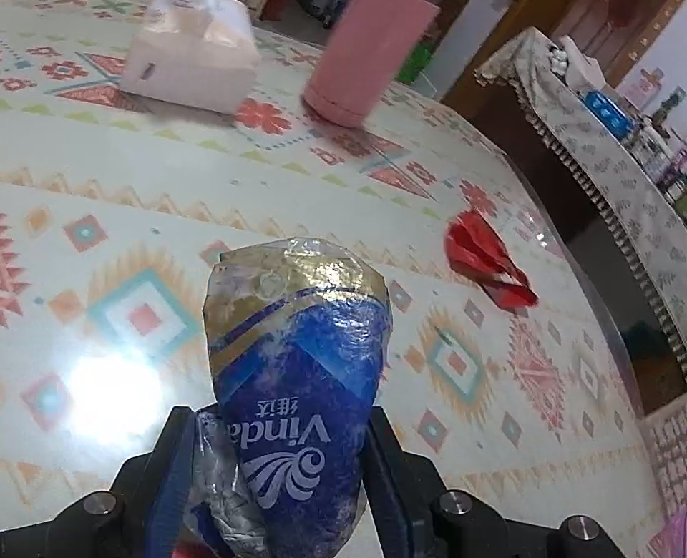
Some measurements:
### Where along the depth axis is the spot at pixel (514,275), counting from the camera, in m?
0.348 m.

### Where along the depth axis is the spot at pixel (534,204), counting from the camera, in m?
0.556 m.

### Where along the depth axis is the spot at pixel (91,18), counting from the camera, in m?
0.324 m.

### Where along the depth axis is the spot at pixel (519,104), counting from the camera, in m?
1.455 m.

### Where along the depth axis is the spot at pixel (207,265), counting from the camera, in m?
0.215 m.

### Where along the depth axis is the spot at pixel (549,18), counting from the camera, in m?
2.142 m.

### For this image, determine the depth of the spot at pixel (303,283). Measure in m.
0.115 m.

